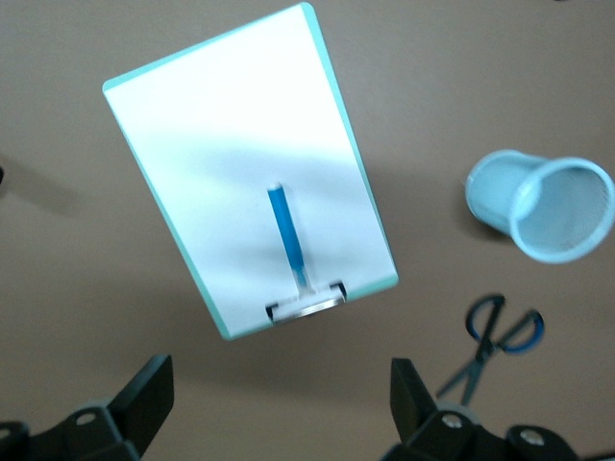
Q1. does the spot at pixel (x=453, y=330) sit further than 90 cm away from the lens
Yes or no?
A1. No

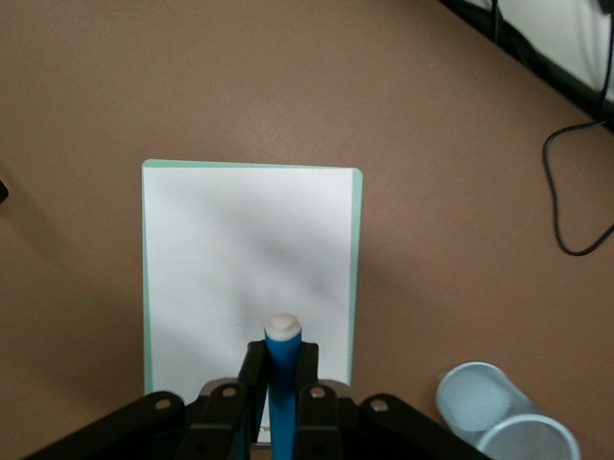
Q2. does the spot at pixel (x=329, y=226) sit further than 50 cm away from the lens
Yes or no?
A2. No

